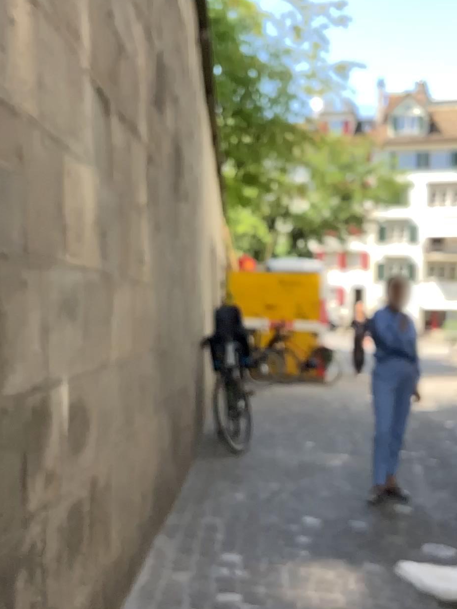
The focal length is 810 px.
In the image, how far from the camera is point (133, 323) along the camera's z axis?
368 cm

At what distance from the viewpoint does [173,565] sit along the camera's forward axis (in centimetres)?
387

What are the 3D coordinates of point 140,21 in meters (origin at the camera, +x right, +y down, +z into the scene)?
(-0.44, -1.40, 4.01)

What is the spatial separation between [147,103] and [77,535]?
2.40m

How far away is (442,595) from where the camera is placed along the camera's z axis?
356cm

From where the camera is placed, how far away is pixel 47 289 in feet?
7.41

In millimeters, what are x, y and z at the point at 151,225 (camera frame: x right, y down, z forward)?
(-411, -419, 4340)

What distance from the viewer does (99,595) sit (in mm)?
2928

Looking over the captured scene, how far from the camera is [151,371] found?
4.19 m

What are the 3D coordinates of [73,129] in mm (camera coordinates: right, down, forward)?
(-492, -555, 2573)

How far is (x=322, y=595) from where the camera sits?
362 cm

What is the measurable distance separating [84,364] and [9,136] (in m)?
0.98

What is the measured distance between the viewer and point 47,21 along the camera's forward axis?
2.28 m

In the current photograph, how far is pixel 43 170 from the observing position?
223cm
